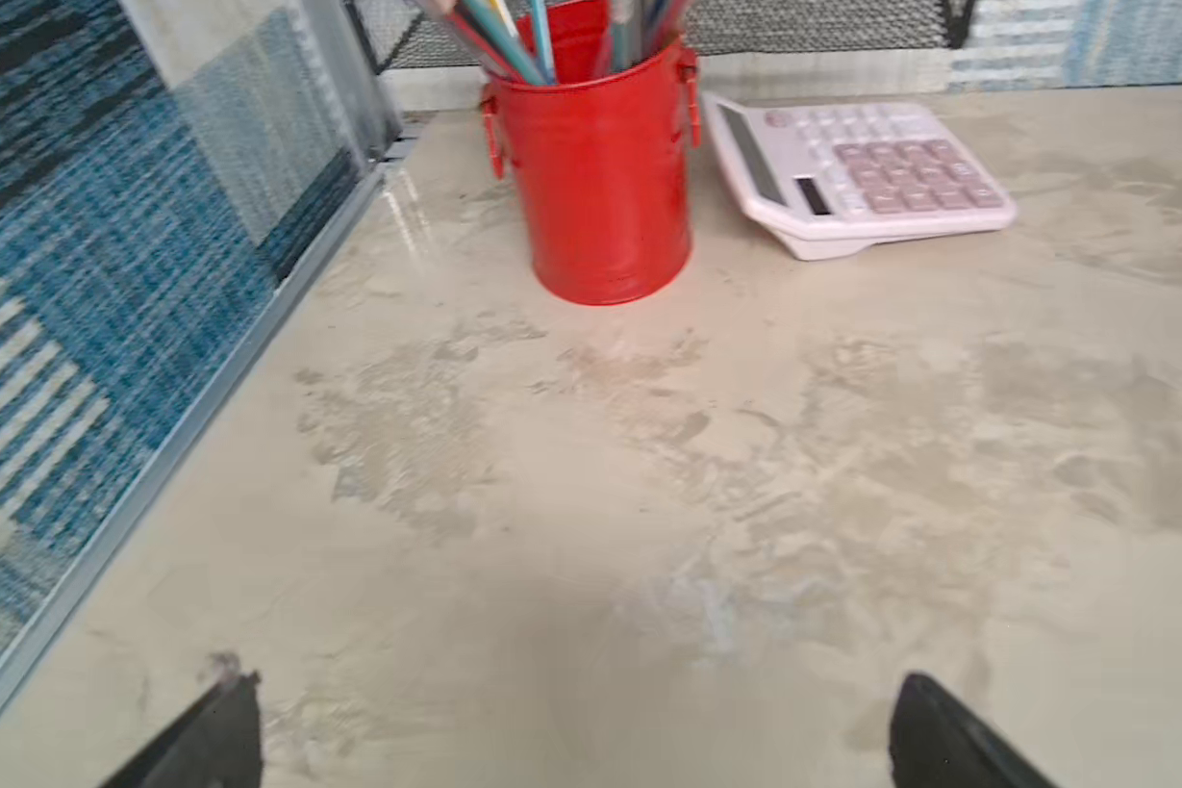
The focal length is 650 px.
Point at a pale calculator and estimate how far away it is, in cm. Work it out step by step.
Position in the image: (849, 177)
Edge pixels: (723, 174), (1003, 189)
Size in the image = sqrt((1003 - 723)**2 + (189 - 174)**2) = 280 px
Actual size ~ 14.7 cm
Distance from the camera = focal length * actual size / size in the image = 650 * 14.7 / 280 = 34.1 cm
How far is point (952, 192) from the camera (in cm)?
33.1
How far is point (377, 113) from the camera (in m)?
0.541
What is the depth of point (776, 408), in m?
0.278
